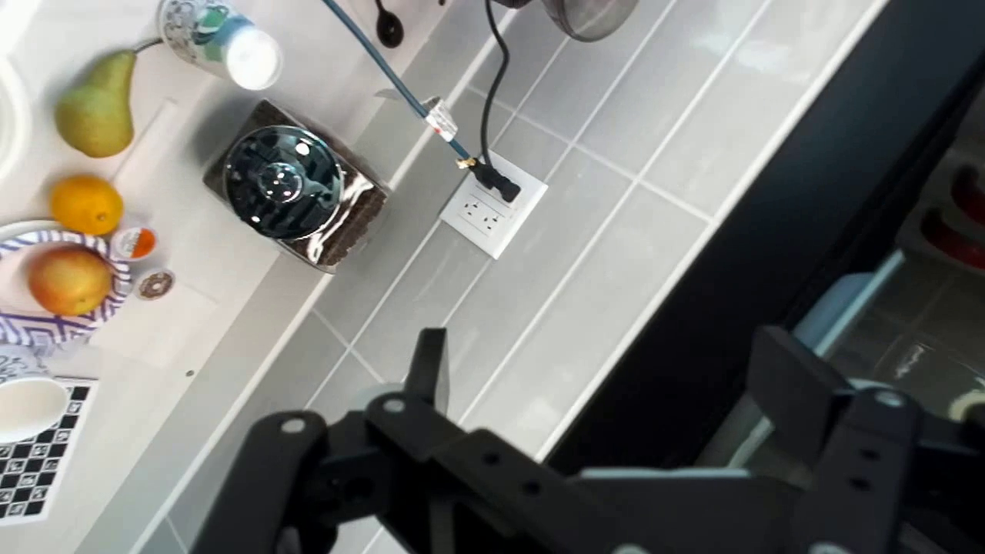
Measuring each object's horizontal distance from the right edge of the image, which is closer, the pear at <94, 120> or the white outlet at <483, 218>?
The white outlet.
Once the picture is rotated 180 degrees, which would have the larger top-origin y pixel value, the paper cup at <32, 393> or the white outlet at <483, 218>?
The white outlet.
